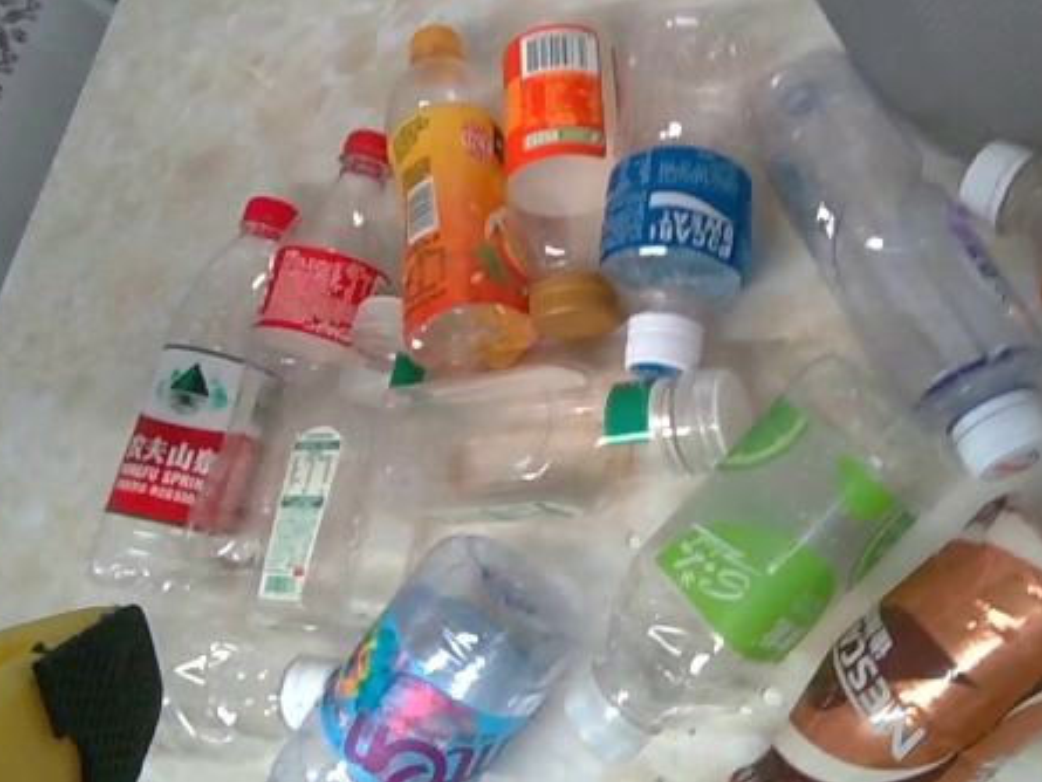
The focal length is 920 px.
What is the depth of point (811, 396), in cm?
31.5
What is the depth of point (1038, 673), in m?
0.251
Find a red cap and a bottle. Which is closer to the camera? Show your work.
Red cap: pixel (265, 211), depth ~ 53.0 cm
Bottle: pixel (464, 656), depth ~ 33.2 cm
Depths: 33.2 < 53.0
Answer: bottle
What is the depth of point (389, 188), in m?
0.515
